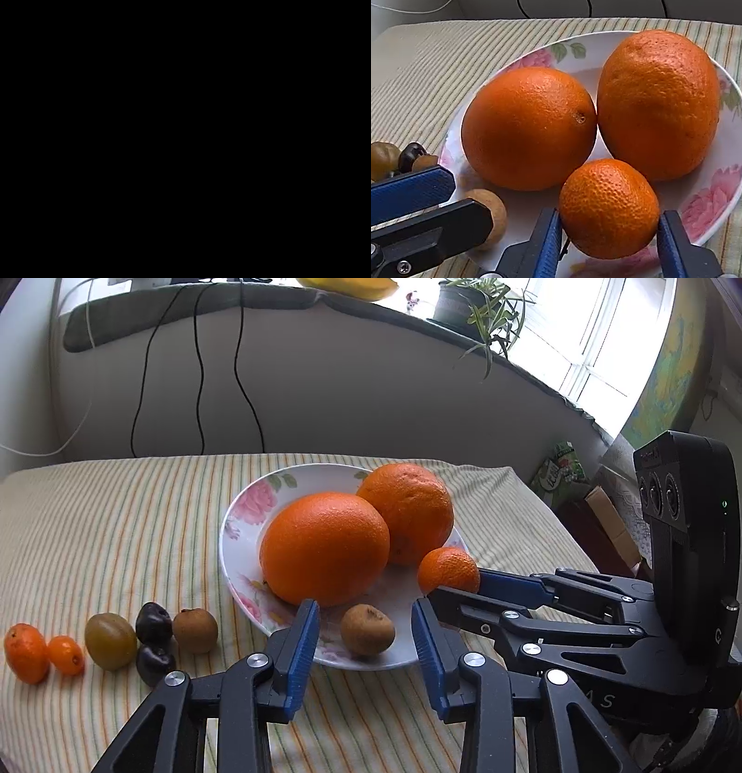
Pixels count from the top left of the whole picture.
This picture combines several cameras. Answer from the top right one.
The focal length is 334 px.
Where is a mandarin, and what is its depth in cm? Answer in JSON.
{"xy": [607, 209], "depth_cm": 10.8}
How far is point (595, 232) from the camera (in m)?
0.108
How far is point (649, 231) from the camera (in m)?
0.112
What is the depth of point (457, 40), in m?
0.348
